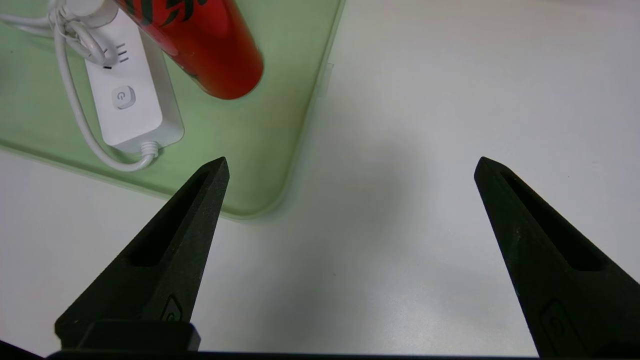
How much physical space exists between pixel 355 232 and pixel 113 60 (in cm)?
22.3

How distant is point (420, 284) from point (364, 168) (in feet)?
0.297

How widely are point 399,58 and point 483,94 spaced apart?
69 millimetres

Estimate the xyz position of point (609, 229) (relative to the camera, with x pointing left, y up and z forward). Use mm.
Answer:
(-193, -32, 216)

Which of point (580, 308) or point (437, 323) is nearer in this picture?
point (580, 308)

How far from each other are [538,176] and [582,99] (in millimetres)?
67

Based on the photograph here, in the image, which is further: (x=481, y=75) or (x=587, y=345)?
(x=481, y=75)

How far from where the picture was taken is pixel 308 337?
0.226 m

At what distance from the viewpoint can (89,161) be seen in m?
0.267

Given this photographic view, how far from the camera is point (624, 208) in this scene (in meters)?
0.218

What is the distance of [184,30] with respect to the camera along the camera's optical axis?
174 mm

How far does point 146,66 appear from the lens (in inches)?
9.46

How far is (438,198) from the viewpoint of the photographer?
23.2 centimetres

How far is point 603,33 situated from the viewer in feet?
0.786

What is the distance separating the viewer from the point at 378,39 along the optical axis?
25.8 cm

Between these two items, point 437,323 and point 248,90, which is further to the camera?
point 248,90

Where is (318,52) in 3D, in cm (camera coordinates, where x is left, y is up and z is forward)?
(0.4, 10.4, 26.0)

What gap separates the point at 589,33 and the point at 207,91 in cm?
29.2

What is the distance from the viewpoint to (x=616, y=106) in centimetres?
23.0

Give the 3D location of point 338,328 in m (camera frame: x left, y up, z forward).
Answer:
(-0.011, -0.102, 0.225)

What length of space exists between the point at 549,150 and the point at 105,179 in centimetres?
33.9
